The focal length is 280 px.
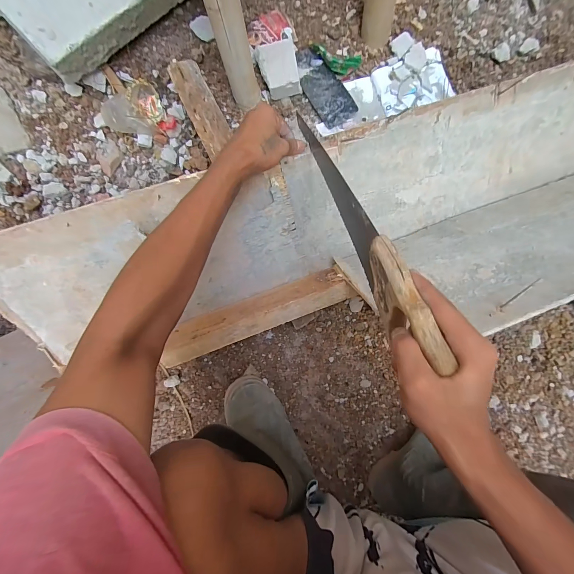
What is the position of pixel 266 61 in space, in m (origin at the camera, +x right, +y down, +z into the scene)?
(-0.036, -0.408, 0.509)

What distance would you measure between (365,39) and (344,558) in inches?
33.55

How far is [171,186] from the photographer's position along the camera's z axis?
1.279ft

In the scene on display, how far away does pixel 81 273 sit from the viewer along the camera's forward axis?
0.41 metres

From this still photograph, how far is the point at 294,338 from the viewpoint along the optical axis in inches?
22.44

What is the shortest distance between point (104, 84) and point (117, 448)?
2.031 feet

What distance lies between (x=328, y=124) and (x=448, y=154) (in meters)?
0.23

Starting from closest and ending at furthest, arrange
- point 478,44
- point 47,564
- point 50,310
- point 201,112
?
point 47,564 < point 50,310 < point 201,112 < point 478,44

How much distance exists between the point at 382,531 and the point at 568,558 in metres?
0.24

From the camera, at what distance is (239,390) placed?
1.679 ft

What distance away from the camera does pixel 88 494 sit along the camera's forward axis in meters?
0.15

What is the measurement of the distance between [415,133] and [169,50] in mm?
487

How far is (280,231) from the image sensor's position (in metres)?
0.46

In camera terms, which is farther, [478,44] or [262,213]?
[478,44]

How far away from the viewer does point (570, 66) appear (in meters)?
0.47

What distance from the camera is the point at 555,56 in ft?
1.98

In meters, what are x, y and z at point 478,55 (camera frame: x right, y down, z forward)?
(0.396, -0.477, 0.581)

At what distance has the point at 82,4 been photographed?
411 mm

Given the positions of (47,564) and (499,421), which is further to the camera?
(499,421)

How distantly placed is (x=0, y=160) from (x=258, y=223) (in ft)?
1.58

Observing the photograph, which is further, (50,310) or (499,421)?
(499,421)

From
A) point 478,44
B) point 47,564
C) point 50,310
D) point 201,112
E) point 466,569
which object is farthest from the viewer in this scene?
point 478,44

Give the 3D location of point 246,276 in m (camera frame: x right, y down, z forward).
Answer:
(-0.069, -0.018, 0.482)
